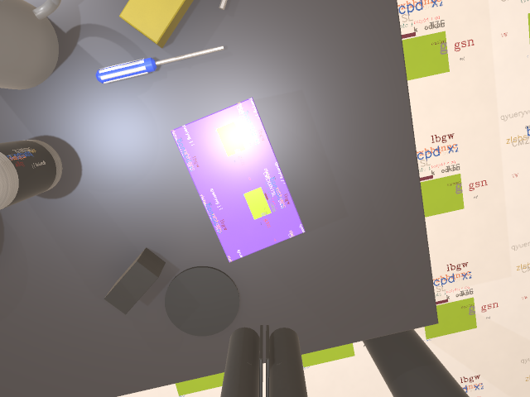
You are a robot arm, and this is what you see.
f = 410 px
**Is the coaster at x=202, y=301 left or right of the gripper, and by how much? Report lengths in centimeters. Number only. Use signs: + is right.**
-7.3

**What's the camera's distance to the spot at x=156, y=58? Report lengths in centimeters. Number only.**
42.3

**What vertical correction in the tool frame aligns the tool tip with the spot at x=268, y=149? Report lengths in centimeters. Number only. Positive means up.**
3.6

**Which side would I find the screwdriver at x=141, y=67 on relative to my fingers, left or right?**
left

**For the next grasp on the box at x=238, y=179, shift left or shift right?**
left

